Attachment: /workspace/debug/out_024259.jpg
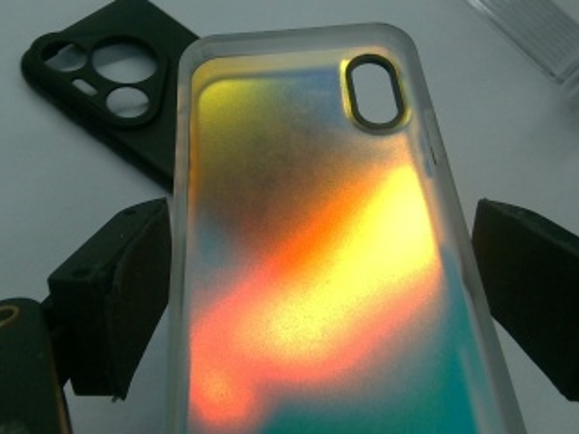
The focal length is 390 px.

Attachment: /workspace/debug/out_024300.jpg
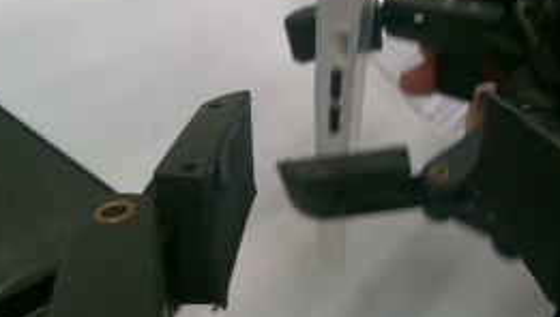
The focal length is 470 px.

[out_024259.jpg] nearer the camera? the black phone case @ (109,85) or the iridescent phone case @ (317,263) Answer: the iridescent phone case
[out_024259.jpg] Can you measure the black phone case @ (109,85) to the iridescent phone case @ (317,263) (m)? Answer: around 0.14 m
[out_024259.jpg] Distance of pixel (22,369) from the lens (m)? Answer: around 0.05 m
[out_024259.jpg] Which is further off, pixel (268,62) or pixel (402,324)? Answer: pixel (268,62)
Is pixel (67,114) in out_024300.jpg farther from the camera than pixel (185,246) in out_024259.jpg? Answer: yes
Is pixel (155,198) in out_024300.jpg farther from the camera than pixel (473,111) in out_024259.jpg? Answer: no
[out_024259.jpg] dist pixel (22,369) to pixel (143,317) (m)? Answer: around 0.03 m
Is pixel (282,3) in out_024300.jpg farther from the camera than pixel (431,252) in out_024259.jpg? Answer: yes
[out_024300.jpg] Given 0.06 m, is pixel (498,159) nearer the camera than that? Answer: no
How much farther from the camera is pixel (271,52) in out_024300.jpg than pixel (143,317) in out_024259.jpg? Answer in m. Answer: 0.23 m
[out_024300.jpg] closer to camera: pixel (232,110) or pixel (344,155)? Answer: pixel (232,110)
